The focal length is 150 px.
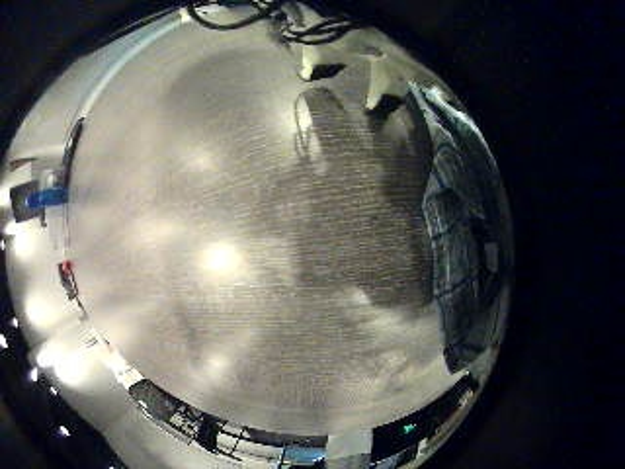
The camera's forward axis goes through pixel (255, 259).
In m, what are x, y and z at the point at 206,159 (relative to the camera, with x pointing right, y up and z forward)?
(-0.026, 0.055, 0.067)

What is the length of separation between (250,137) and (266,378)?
15.3 centimetres

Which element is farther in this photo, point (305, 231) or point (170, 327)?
point (170, 327)

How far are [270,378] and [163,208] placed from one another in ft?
0.471

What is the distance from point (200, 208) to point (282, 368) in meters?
0.114

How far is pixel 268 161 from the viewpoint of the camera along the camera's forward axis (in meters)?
0.058

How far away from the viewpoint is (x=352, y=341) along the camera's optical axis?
0.065 metres

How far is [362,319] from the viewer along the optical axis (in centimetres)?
6.1

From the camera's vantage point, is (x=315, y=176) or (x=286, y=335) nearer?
(x=315, y=176)

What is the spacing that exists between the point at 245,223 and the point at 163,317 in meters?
0.114

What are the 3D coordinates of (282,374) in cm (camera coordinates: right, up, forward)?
(2.0, -8.1, 8.6)

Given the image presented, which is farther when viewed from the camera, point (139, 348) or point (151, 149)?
point (139, 348)

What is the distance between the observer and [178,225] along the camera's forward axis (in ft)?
0.271

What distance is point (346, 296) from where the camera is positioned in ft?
0.202

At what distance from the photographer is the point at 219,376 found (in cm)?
11.1

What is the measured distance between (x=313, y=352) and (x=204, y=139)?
138 millimetres

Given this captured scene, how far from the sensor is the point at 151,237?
9.4 cm

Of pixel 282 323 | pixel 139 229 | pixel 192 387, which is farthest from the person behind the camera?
pixel 192 387

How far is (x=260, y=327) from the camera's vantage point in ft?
0.266

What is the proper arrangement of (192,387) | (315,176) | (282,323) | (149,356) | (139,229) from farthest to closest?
(149,356) > (192,387) > (139,229) > (282,323) > (315,176)

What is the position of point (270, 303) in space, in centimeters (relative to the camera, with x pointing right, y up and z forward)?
(0.8, -2.3, 7.5)

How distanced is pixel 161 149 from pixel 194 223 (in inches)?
2.53

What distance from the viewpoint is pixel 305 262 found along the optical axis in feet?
0.211
